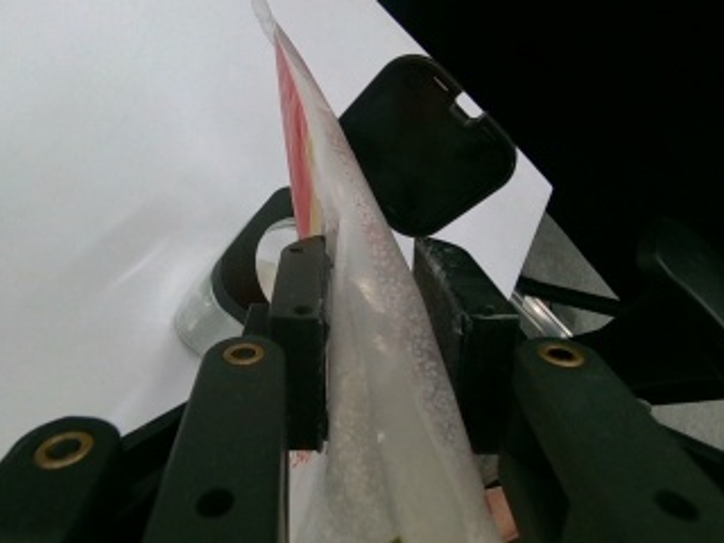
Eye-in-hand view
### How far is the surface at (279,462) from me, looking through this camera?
5.5 centimeters

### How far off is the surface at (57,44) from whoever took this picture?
28.0 centimeters

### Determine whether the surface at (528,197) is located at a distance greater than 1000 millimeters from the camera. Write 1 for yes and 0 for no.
0

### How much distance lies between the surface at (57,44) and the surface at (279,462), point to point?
32.6 centimeters

